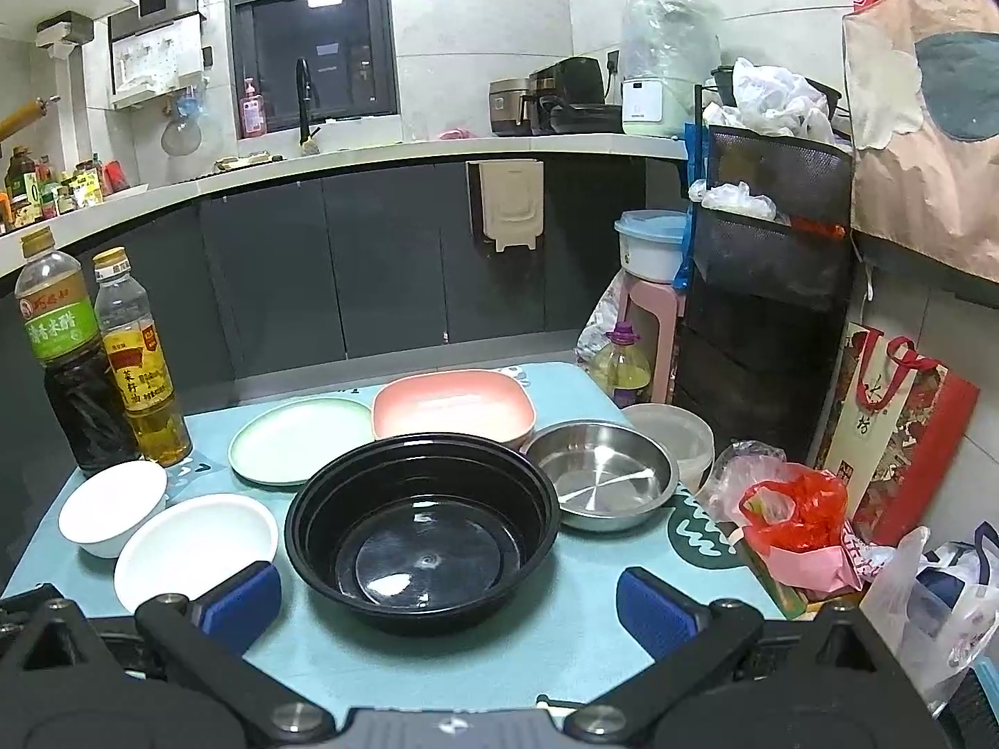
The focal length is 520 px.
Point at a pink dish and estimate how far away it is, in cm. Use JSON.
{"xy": [472, 401], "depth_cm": 48.9}
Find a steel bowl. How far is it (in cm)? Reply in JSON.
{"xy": [611, 476], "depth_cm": 39.2}
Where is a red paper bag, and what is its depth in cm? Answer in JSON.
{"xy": [869, 449], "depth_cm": 70.1}
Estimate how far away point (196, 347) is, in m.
1.235
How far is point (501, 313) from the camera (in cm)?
163.7
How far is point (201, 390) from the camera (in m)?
1.247
